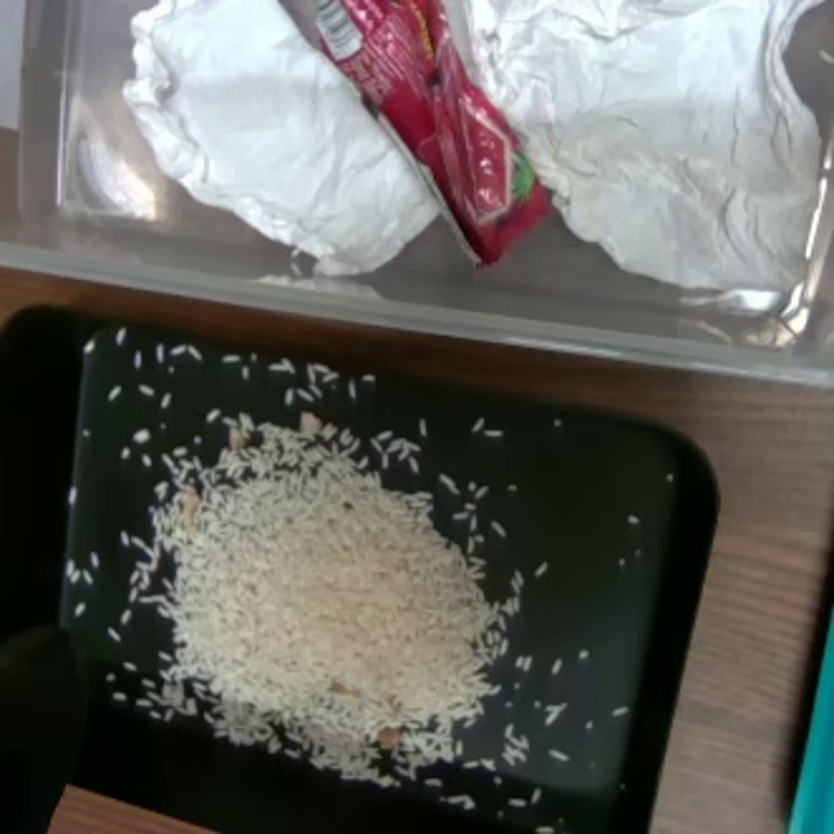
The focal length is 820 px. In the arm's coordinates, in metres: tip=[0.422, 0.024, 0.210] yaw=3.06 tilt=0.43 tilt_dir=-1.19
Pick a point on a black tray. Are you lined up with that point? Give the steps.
Black tray: pixel (595, 469)
Where the gripper would land: (589, 431)
Offset right in the image ≈ 0.003 m
Offset up in the image ≈ -0.014 m
Image right, in the arm's axes = (cos(yaw), sin(yaw)) = (cos(3.06), sin(3.06)) = (-0.997, 0.082)
Image up, in the arm's axes = (-sin(yaw), cos(yaw)) = (-0.082, -0.997)
Move = offset right × image right + offset up × image up = 0.003 × (-0.997, 0.082) + (-0.014) × (-0.082, -0.997) = (-0.002, 0.014) m
Target = tip + move = (0.422, 0.024) + (-0.002, 0.014) = (0.420, 0.038) m
Distance to move = √((-0.002)² + 0.014²) = 0.014 m
Lined up (within 0.02 m)? 0.014 < 0.02, so yes
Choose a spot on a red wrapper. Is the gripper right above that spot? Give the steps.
Red wrapper: pixel (379, 3)
Where the gripper would land: (589, 431)
Offset right in the image ≈ -0.069 m
Offset up in the image ≈ 0.145 m
Image right, in the arm's axes = (cos(yaw), sin(yaw)) = (cos(3.06), sin(3.06)) = (-0.997, 0.082)
Image up, in the arm's axes = (-sin(yaw), cos(yaw)) = (-0.082, -0.997)
Move = offset right × image right + offset up × image up = -0.069 × (-0.997, 0.082) + 0.145 × (-0.082, -0.997) = (0.057, -0.150) m
Target = tip + move = (0.422, 0.024) + (0.057, -0.150) = (0.479, -0.126) m
Distance to move = √(0.057² + (-0.150)²) = 0.160 m
Lined up (within 0.02 m)? 0.160 ≥ 0.02, so no
